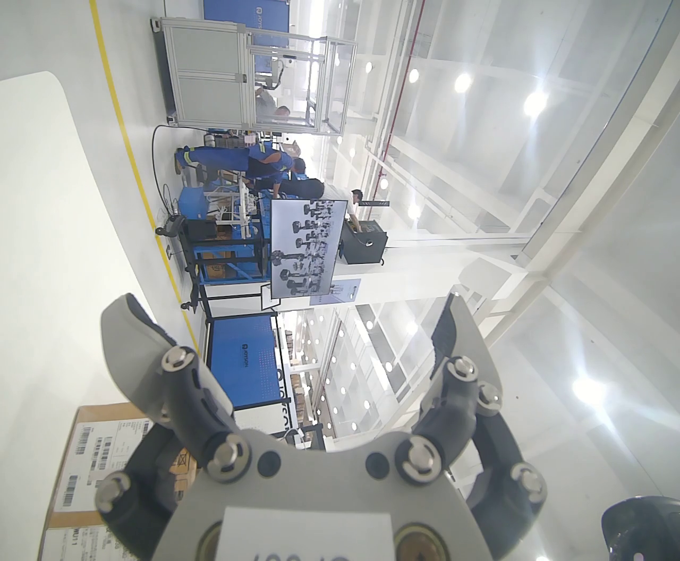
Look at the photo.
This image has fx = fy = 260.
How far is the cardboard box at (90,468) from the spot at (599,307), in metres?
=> 7.922 metres
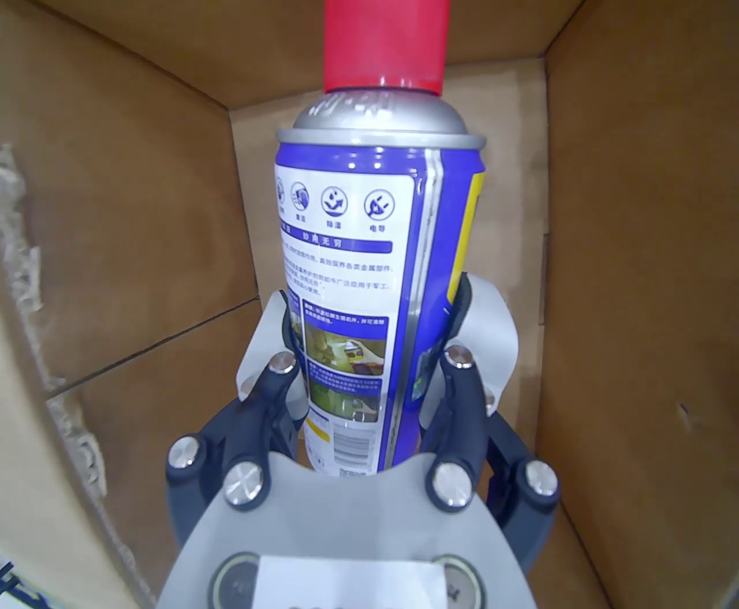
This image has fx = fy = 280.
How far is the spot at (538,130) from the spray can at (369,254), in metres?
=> 0.171 metres
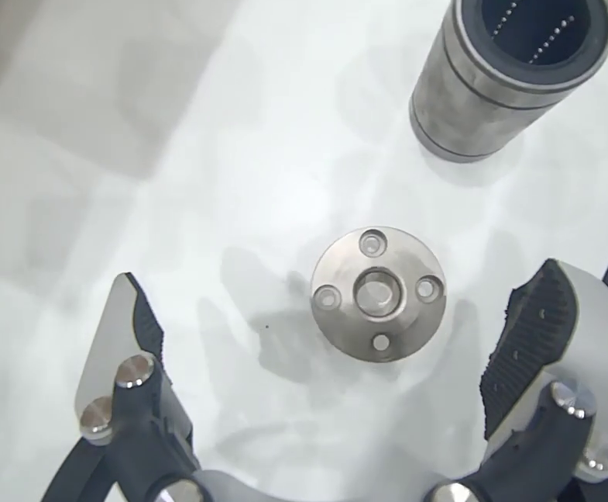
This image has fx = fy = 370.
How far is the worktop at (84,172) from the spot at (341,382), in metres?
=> 0.164 metres
